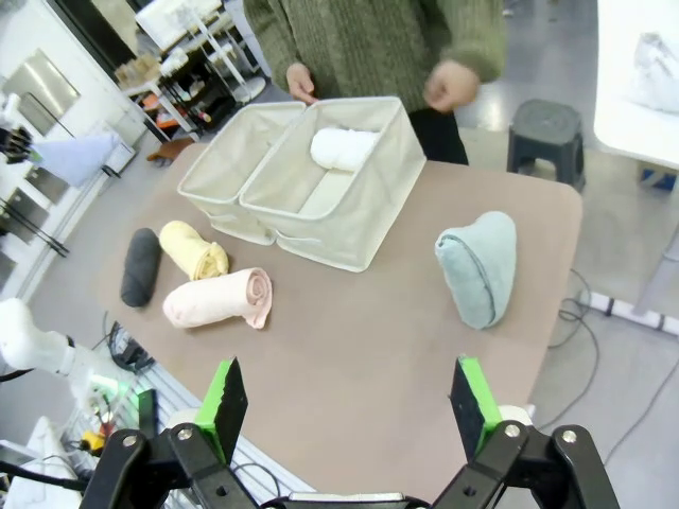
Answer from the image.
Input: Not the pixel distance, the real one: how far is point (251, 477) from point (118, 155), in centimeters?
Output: ~410.9cm
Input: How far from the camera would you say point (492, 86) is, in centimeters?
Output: Around 206.7cm.
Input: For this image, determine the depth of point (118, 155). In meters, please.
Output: Roughly 3.668m.
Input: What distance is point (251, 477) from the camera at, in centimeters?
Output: Point (251, 477) sits about 67.3cm away.
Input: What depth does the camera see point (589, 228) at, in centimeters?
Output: About 141.7cm from the camera.
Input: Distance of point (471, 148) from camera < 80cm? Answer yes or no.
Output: no
